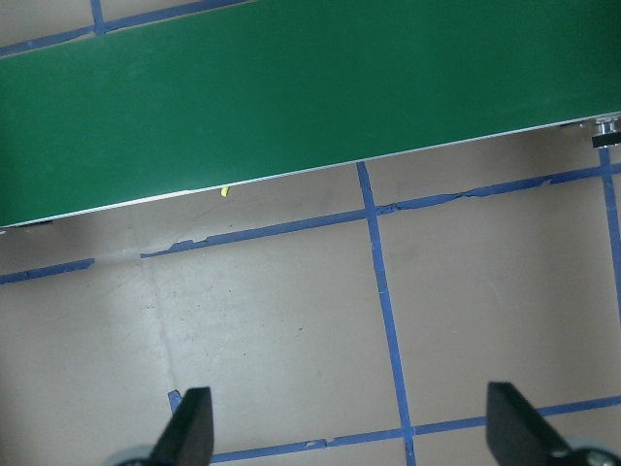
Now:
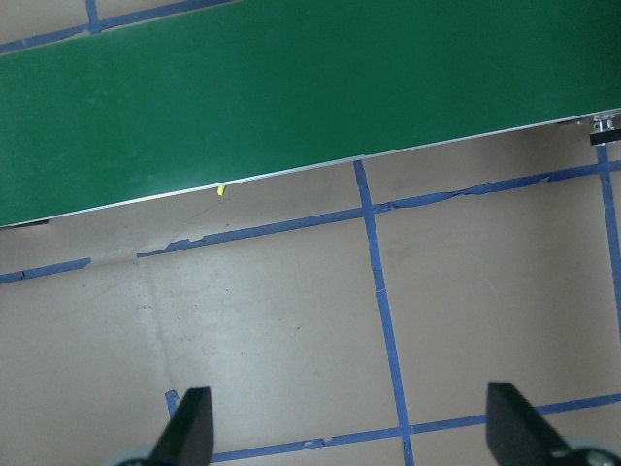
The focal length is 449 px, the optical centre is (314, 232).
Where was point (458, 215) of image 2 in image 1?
[461, 216]
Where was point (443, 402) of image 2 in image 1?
[445, 403]
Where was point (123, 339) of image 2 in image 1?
[126, 339]
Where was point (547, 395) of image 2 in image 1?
[550, 397]
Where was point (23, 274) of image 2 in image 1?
[28, 274]
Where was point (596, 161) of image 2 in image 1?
[598, 164]
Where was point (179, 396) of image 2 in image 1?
[182, 396]
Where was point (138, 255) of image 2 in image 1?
[141, 256]
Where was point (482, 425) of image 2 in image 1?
[484, 426]
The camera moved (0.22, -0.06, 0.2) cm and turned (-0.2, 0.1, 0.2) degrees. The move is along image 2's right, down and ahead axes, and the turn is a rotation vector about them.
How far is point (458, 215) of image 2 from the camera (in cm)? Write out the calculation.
Same point in image 1: (461, 216)
Lens distortion: small
Without the rotation = (461, 216) rotated by (0.2, -0.1, -0.2) degrees = (460, 214)
Parallax in x = 460 − 458 = 2 px, too small to triangulate
Depth by eye ≈ 46.5 cm
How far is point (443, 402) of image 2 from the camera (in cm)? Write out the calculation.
Same point in image 1: (445, 403)
Lens distortion: small
Without the rotation = (445, 403) rotated by (0.2, -0.1, -0.2) degrees = (445, 401)
Parallax in x = 445 − 443 = 2 px, too small to triangulate
Depth by eye ≈ 48.5 cm
